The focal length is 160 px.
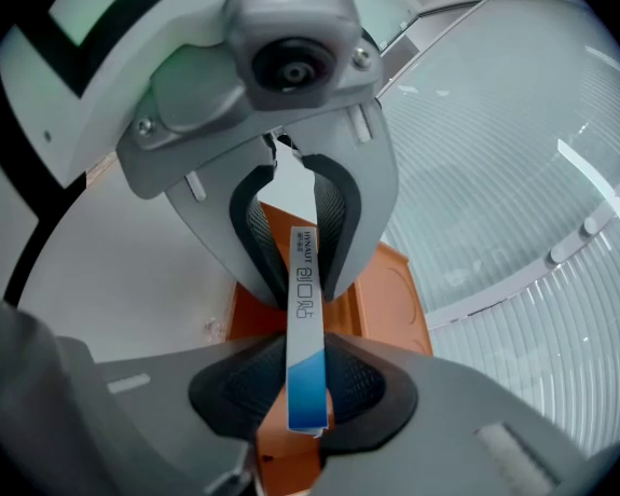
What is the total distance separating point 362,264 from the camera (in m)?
0.101

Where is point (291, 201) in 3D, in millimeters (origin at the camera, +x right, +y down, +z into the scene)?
(-33, -85, 288)

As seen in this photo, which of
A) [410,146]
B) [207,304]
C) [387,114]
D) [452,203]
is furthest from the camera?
[387,114]

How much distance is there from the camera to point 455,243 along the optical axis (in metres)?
0.317

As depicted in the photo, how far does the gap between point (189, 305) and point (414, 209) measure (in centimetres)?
55.2

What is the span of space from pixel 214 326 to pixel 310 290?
0.268ft

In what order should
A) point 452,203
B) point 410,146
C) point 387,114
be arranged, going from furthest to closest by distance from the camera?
point 387,114 → point 410,146 → point 452,203

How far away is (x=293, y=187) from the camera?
0.315 metres

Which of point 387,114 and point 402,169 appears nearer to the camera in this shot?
point 402,169

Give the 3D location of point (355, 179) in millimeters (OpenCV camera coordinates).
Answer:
(21, -32, 72)

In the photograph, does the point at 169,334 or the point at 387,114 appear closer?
the point at 169,334

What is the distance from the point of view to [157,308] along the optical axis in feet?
0.305

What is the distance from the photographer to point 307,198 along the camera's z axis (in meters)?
0.319

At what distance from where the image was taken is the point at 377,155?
0.067 m

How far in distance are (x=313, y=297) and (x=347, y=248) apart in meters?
0.034

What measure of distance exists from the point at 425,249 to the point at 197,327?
484mm

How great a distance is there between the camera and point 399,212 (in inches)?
19.00

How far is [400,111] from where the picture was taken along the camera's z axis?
56.4 cm

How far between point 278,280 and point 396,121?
863mm

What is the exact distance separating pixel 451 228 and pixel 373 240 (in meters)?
0.398

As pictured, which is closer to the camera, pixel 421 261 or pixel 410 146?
pixel 421 261

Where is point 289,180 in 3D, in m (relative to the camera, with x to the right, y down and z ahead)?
(-0.042, -0.139, 0.319)

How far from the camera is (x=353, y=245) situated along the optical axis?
93 mm
